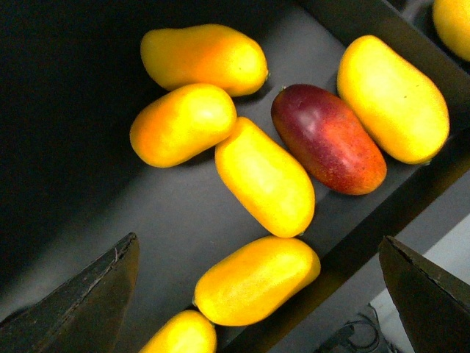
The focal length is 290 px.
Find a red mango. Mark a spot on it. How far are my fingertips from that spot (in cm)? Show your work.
Where the fingertips would meet: at (258, 245), depth ≈ 10.0 cm
Red mango: at (328, 138), depth ≈ 22.9 cm
Ahead = object depth − fingertip depth = 22.9 − 10.0 = 12.9 cm
Right of the fingertips ≈ 6.5 cm
Down from the fingertips ≈ -5.5 cm
Straight-line distance = √(ahead² + right² + down²) = √(12.9² + 6.5² + (-5.5)²) = 15.5 cm
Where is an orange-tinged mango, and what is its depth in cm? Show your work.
Pixel: (183, 123)
Edge pixels: (166, 94), (198, 153)
Size in pixels = √((198 − 166)² + (153 − 94)²) = 67 px
Actual size ≈ 5.6 cm
Distance from the camera = focal length × actual size ÷ size in pixels = 290 × 5.6 ÷ 67 = 24.2 cm
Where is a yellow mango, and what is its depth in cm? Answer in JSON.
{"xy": [257, 289], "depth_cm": 24.4}
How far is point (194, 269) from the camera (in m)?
0.30
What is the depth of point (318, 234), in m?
0.28
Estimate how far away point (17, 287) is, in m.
0.31
